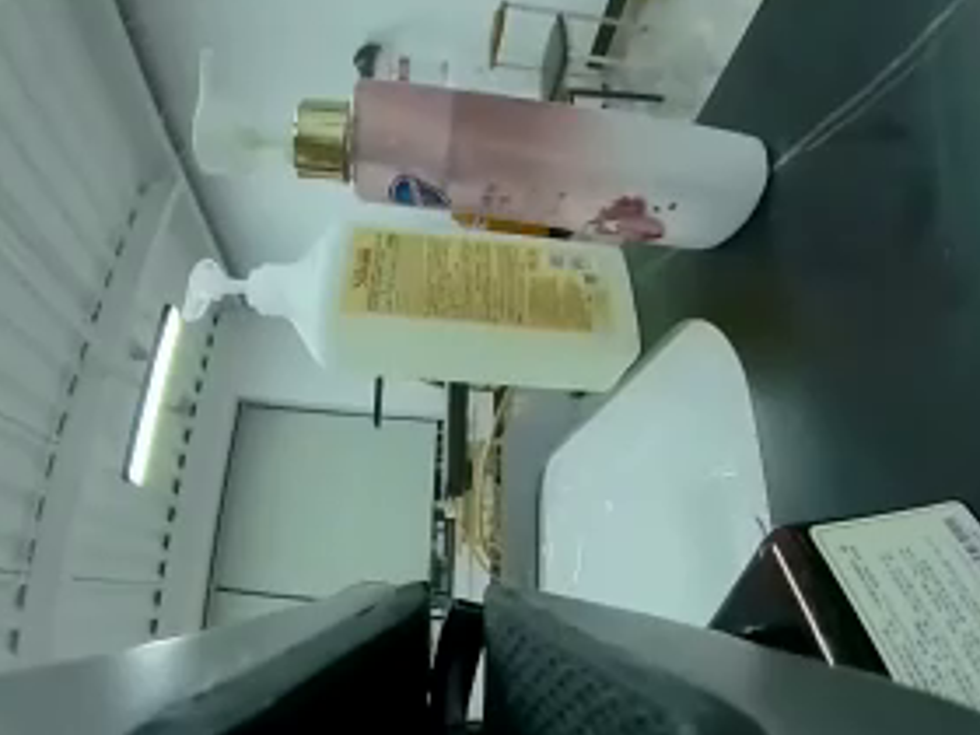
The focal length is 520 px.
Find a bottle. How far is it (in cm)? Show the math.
Location: (593, 176)
Endpoints: (470, 216), (487, 94)
Size in the image = sqrt((487 - 470)^2 + (216 - 94)^2) = 123 px
Real size: about 5.3 cm
Depth = focal length * real size / size in the image = 520 * 5.3 / 123 = 22.4 cm
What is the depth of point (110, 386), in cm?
279.1
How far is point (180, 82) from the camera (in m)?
2.967
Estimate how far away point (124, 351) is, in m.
2.941
